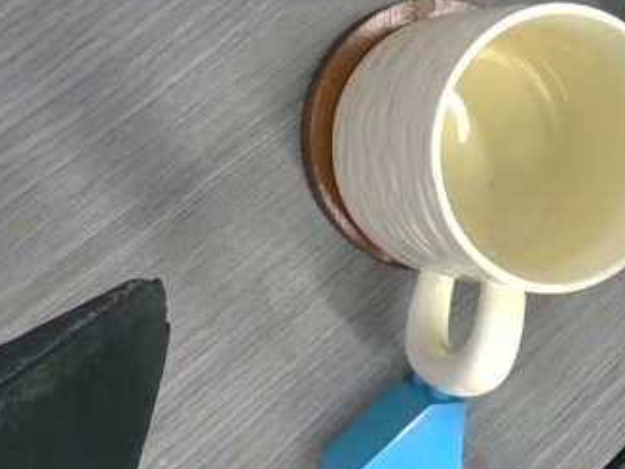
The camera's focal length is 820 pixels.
Please tell me whether the spot at (56, 447) or the spot at (128, 0) is farther from the camera.
the spot at (128, 0)

Need to know if the spot at (622, 253) is further from the camera than the spot at (52, 456). (yes/no)
yes

Compute the depth difference, the spot at (392, 90) minus the spot at (107, 407).
13.6 cm

Guess how far the spot at (287, 240) is from the lens.
32.3 cm

So how far is the spot at (56, 447) from the spot at (287, 240)?
21.6 cm

